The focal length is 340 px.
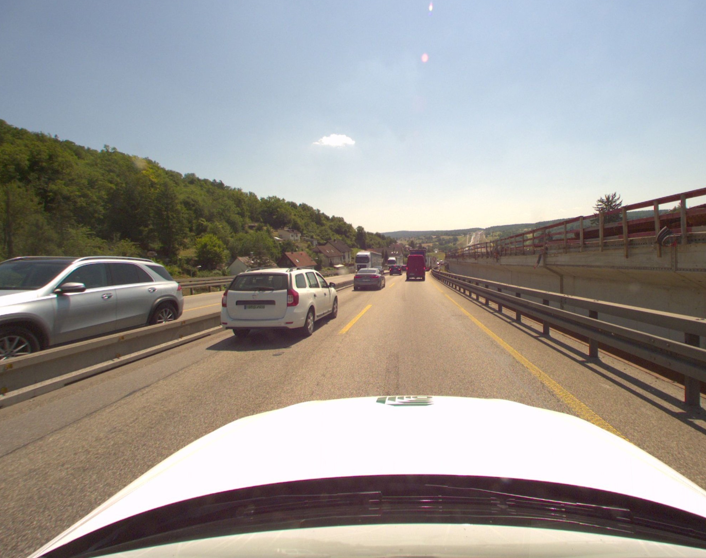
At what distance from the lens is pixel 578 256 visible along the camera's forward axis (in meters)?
15.7

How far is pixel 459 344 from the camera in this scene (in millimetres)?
6531

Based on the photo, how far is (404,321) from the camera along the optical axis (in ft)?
31.1

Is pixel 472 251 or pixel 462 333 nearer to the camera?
pixel 462 333

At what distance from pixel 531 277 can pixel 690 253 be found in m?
16.0

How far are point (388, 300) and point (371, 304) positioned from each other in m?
1.61

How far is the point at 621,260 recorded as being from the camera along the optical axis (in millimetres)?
12377

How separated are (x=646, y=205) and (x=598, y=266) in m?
4.00

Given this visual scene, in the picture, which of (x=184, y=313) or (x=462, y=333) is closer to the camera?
(x=462, y=333)

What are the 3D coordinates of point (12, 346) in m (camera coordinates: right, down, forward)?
(-4.81, 0.95, 5.73)

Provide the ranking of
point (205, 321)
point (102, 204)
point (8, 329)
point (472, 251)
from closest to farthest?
point (8, 329) → point (205, 321) → point (472, 251) → point (102, 204)

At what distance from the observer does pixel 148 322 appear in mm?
8019

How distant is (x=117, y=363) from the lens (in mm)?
5989

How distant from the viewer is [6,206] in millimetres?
54510

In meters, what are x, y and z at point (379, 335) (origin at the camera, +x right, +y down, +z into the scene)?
(0.64, 1.22, 7.57)

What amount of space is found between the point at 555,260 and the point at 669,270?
845 centimetres

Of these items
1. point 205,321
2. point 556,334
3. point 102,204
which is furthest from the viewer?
point 102,204

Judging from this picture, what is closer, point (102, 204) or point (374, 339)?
point (374, 339)

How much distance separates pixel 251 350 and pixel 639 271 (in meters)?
13.5

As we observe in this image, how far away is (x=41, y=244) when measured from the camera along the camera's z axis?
50.4m

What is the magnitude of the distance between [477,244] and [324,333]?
34444mm

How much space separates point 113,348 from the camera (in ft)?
19.8

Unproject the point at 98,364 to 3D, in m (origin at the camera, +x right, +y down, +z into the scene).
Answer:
(-3.72, 1.24, 5.79)
